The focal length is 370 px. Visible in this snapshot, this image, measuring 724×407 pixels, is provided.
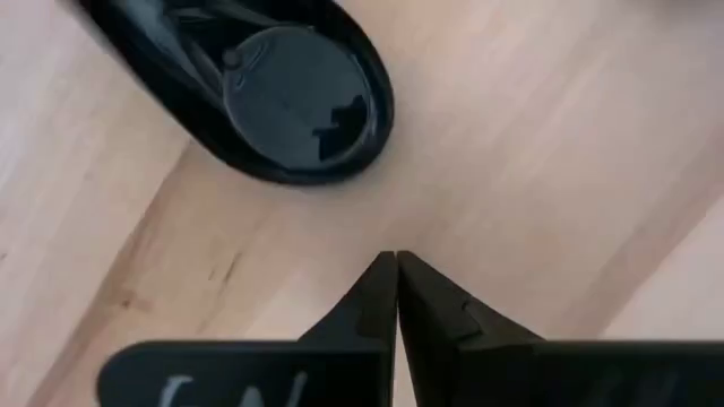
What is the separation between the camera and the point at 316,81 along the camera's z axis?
0.291 feet

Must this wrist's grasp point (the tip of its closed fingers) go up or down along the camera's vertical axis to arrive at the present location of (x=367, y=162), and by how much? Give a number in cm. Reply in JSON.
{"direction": "up", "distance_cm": 3.1}

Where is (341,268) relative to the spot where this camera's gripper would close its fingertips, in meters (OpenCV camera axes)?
(-0.017, -0.001, 0.001)

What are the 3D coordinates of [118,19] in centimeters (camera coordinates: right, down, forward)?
(-5.6, -4.3, 8.2)

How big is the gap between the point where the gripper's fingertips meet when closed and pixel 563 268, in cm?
5.0

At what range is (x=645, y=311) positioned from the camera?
11.2 cm

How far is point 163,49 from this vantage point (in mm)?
84

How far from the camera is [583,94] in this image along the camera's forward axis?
0.335ft

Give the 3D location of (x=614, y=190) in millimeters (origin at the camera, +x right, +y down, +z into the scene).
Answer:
(73, -5, 106)

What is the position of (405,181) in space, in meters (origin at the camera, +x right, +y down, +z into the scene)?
(0.012, -0.007, 0.106)

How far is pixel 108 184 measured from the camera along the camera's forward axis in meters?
0.107

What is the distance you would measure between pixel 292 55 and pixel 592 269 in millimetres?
105

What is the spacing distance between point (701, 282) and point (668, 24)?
0.251 feet

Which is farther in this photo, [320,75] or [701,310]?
[701,310]

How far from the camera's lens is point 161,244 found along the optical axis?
10.9 centimetres

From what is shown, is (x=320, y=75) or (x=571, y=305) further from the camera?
(x=571, y=305)

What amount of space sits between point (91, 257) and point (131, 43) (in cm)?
6.6

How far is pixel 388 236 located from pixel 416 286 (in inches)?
1.20

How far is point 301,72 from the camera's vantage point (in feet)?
0.288

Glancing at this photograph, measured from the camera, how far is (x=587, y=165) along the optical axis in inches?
4.14

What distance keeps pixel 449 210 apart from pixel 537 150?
3.0cm

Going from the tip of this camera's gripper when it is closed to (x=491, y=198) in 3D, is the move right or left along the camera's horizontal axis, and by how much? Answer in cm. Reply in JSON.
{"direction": "right", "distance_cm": 2.7}

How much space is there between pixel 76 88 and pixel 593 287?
16.2cm

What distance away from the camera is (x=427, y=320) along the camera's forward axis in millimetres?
70
